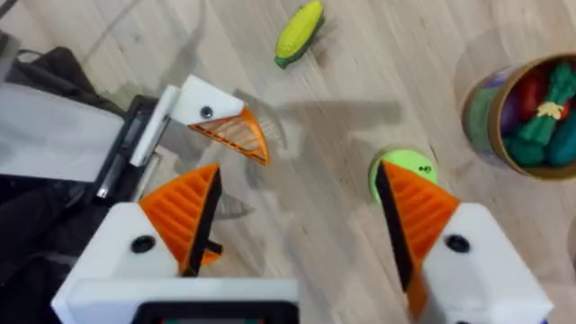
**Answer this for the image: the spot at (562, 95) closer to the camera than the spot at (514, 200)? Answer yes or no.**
yes

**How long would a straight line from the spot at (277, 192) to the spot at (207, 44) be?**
Estimated: 8.8 in.

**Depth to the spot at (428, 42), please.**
Roughly 17.2 in from the viewpoint.

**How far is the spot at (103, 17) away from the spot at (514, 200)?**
Roughly 24.4 in in a straight line.

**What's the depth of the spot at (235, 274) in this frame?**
It's about 19.3 in away.

